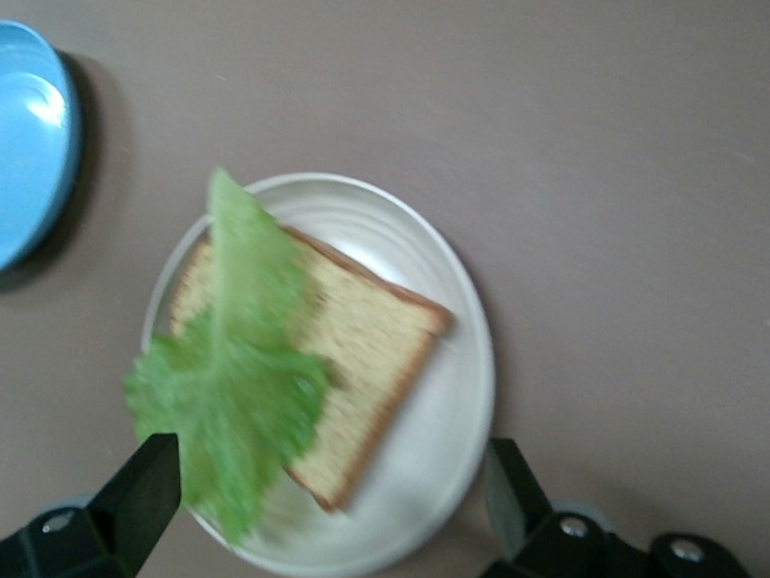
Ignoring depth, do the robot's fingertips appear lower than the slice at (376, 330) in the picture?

Yes.

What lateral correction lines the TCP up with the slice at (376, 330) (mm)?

For the slice at (376, 330): 14 millimeters right.

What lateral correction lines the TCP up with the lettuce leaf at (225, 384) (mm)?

For the lettuce leaf at (225, 384): 59 millimeters left.

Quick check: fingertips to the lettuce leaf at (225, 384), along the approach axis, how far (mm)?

The lettuce leaf at (225, 384): 87 millimeters.

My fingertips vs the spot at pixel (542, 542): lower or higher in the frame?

In the frame, the fingertips appear higher than the spot at pixel (542, 542).

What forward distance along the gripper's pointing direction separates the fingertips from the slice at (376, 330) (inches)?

3.6 inches forward.

